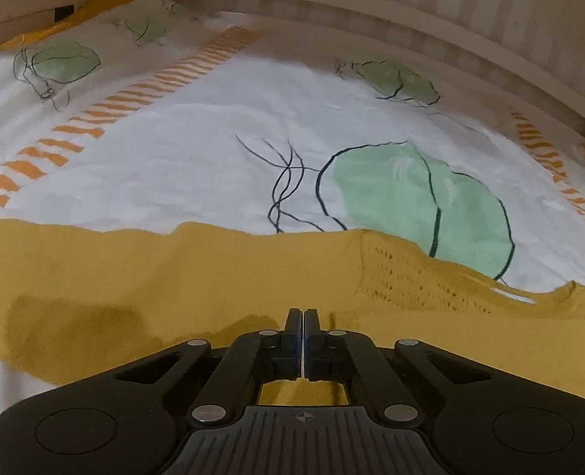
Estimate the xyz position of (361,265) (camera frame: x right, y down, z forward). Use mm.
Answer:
(52, 21, 241)

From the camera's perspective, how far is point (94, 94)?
1.409 ft

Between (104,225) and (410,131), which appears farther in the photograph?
(410,131)

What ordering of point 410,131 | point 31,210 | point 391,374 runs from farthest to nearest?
point 410,131
point 31,210
point 391,374

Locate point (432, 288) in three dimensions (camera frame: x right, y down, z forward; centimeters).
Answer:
(10.6, 3.8, 23.1)

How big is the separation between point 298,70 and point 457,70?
0.58 m

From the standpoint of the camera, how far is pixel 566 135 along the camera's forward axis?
0.81 metres

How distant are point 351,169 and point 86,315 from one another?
1.003ft

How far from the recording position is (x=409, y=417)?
2.23 inches

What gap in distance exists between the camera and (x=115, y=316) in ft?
0.55

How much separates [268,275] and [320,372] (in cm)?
11.8

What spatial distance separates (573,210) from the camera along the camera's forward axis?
1.438 feet

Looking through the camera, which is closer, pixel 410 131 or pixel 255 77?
pixel 410 131

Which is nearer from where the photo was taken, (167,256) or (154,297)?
(154,297)

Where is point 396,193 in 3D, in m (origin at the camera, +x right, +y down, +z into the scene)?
(0.113, -0.048, 0.340)

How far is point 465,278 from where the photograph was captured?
0.786ft

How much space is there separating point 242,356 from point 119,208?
0.21m

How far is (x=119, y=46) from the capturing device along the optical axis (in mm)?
516

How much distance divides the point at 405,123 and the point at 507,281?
0.35 m

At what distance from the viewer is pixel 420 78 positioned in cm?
77.0

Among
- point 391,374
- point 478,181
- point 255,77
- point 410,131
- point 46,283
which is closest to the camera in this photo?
point 391,374

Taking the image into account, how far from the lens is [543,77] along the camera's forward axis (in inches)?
29.55

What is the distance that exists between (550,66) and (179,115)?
1.18 meters
